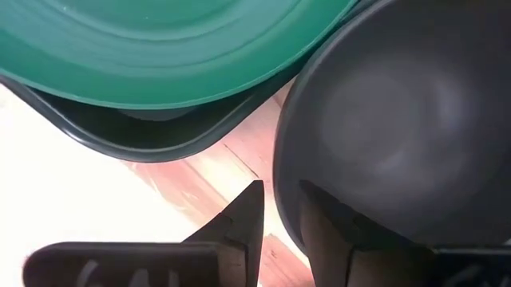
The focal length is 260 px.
In the photo, does the round green plate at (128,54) appear to the left of the hand? Reply YES or NO.
YES.
How far ahead of the fingertips is the round green plate, measured along the gripper's pointing direction (cm)? Just the number.
6.1
